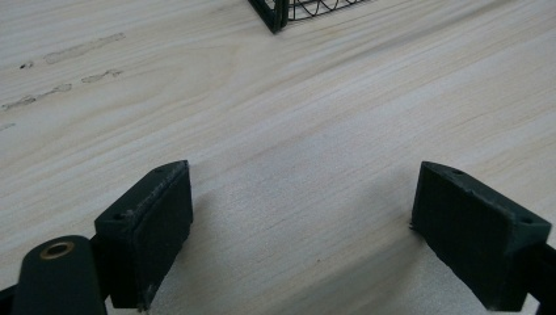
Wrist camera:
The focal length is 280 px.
[request] the camera and the spot at pixel 522,72 less than 40 cm apart?
[reply] yes
[request] the camera and the spot at pixel 188,71 less than 10 cm apart?
[reply] no
[request] the camera and the spot at pixel 495,109 less than 11 cm apart?
[reply] no
[request] the camera and the spot at pixel 498,205 less than 3 cm apart?
[reply] no
